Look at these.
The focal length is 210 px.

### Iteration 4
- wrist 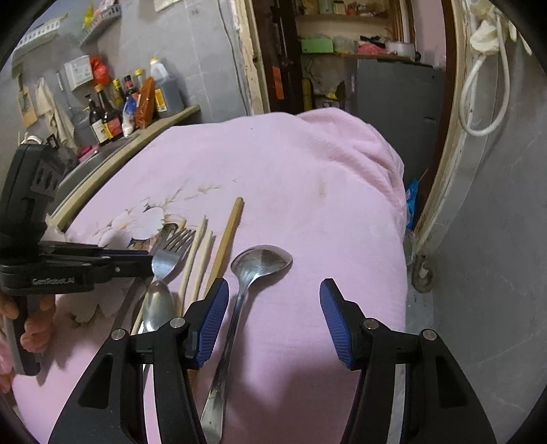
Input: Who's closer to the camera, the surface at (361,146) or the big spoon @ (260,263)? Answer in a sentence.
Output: Between the surface at (361,146) and the big spoon @ (260,263), the lens is nearest to the big spoon @ (260,263).
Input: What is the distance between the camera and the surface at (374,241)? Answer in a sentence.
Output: The z-distance from the camera to the surface at (374,241) is 0.148 m.
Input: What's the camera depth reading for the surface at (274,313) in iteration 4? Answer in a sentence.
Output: The surface at (274,313) in iteration 4 has a depth from the camera of 0.124 m.
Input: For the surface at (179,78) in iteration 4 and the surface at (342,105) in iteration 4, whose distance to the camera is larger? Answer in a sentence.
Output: From the camera's viewpoint, the farther of the surface at (179,78) in iteration 4 and the surface at (342,105) in iteration 4 is the surface at (342,105) in iteration 4.

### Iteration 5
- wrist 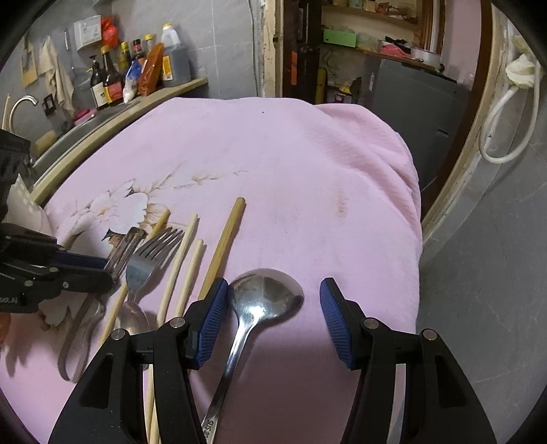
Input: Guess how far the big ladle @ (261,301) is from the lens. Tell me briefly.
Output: The depth of the big ladle @ (261,301) is 0.109 m.
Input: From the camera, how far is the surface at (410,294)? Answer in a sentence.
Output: By my estimate, the surface at (410,294) is 0.115 m from the camera.
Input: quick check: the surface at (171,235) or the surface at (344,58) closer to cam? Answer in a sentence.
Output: Of the surface at (171,235) and the surface at (344,58), nearest the camera position is the surface at (171,235).
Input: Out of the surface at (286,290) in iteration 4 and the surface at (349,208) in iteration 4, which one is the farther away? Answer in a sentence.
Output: Between the surface at (349,208) in iteration 4 and the surface at (286,290) in iteration 4, the one that lies farther from the camera is the surface at (349,208) in iteration 4.
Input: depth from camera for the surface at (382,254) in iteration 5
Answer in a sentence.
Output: In camera coordinates, the surface at (382,254) in iteration 5 has a depth of 0.132 m.
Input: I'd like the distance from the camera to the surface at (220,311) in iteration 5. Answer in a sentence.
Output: From where the picture was taken, the surface at (220,311) in iteration 5 is about 0.100 m away.
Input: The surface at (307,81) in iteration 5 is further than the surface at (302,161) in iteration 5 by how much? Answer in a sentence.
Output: Measured from the camera, the surface at (307,81) in iteration 5 sits behind the surface at (302,161) in iteration 5 by 0.907 m.
